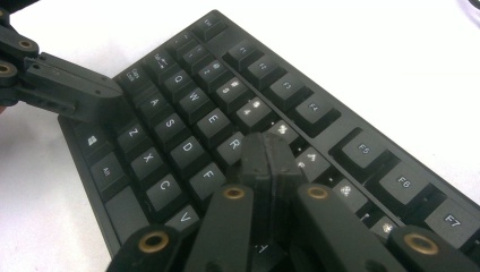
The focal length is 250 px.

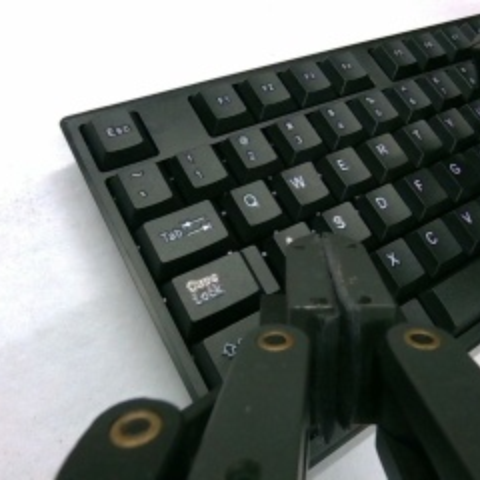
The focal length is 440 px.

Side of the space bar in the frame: right.
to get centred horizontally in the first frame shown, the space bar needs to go right.
